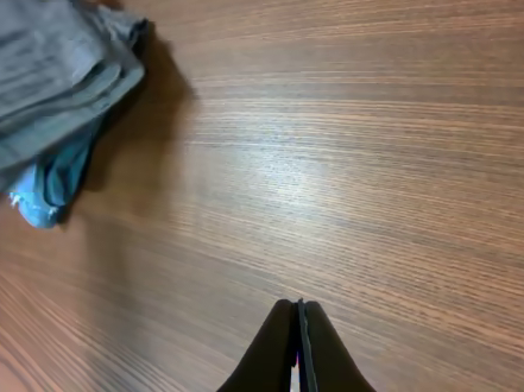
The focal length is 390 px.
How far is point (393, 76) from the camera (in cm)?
29.3
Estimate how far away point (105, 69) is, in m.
0.399
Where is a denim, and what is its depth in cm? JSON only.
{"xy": [45, 190], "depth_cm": 43.7}
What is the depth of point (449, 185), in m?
0.260
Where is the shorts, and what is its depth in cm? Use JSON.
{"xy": [17, 71], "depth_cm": 36.8}
